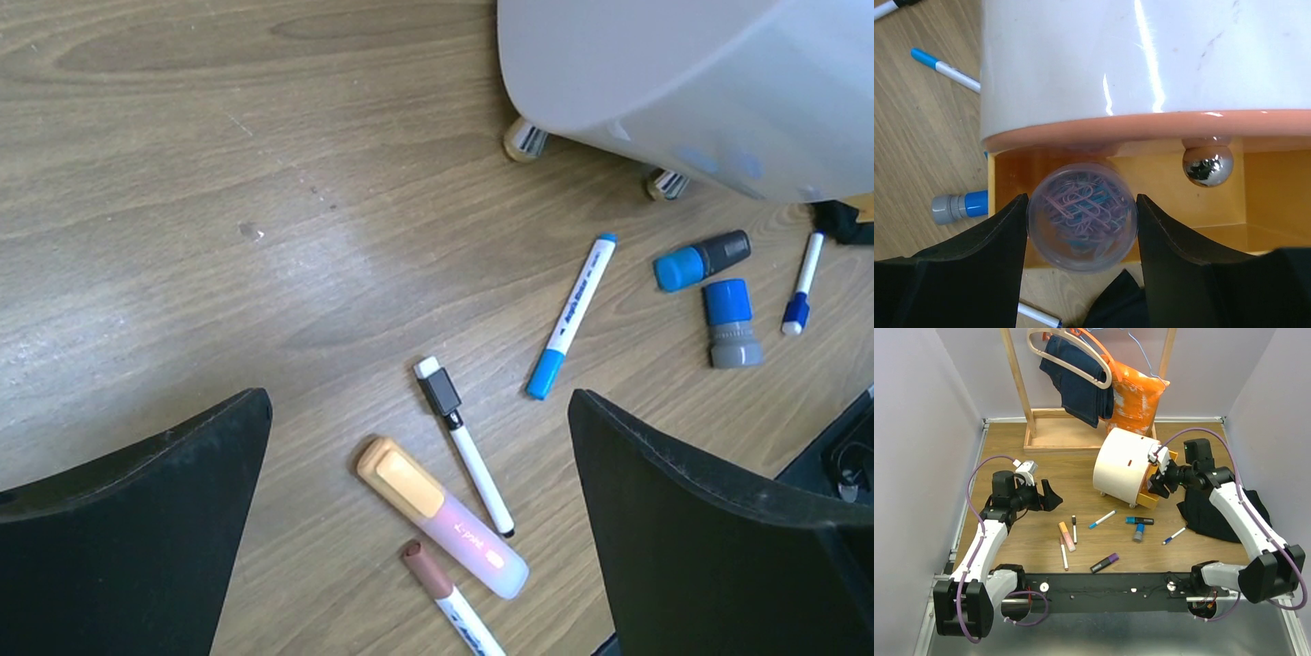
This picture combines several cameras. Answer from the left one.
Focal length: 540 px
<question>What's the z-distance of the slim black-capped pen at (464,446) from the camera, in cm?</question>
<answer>About 28.8 centimeters from the camera.</answer>
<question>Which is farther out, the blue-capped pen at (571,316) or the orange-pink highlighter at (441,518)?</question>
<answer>It's the blue-capped pen.</answer>
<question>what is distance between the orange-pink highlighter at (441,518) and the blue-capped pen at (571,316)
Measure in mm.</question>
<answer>~145 millimeters</answer>
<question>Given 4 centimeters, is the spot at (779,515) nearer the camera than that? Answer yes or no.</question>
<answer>no</answer>
